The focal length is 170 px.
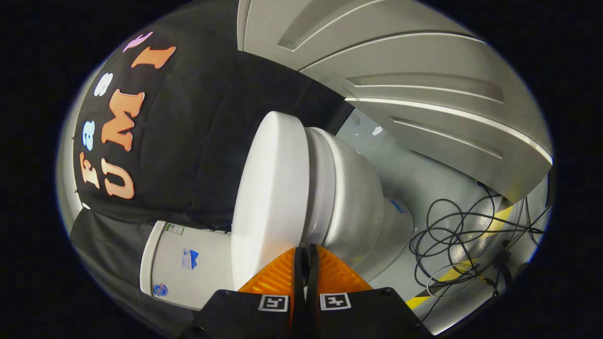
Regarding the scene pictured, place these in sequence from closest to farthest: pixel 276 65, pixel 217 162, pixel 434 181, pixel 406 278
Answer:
pixel 406 278
pixel 434 181
pixel 276 65
pixel 217 162

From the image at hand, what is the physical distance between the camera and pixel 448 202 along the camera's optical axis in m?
0.263

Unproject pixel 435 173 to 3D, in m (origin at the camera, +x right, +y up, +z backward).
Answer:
(0.339, -0.005, -0.327)

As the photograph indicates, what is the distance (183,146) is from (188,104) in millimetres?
264

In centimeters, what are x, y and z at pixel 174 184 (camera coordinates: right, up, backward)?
(-81.5, -9.4, -84.5)

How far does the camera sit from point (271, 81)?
734mm

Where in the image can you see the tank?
(190,261)

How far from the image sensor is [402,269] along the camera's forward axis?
27.9cm

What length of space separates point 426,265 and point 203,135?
3.500 feet

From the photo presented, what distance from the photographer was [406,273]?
0.262 metres

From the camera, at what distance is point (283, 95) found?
80.3 centimetres

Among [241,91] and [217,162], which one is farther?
[217,162]

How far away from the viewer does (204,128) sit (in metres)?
0.755

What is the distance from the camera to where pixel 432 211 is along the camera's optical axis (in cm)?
29.2

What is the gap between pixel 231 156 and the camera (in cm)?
90.5

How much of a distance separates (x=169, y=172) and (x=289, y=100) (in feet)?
2.820

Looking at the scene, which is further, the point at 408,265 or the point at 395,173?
the point at 395,173

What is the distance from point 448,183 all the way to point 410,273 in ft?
0.866
